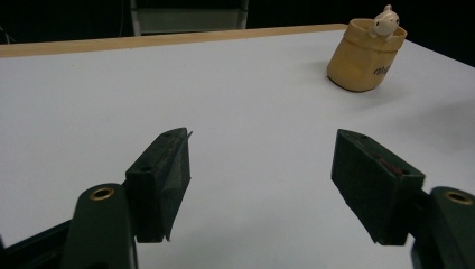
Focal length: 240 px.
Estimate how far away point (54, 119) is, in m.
0.226
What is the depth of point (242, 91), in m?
0.306
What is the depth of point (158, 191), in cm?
7.0
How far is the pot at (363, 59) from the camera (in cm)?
31.0
